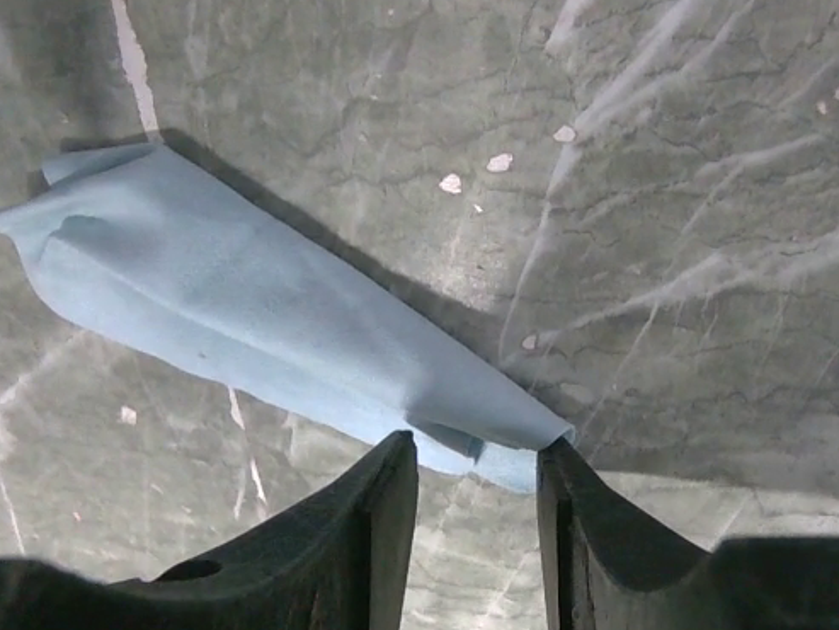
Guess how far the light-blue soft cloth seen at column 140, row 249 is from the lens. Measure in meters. Looking through the camera, the light-blue soft cloth seen at column 140, row 249 is about 0.14 meters away.
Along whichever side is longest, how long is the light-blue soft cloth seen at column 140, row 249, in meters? The real-world length of the light-blue soft cloth seen at column 140, row 249 comes to approximately 0.12 meters.
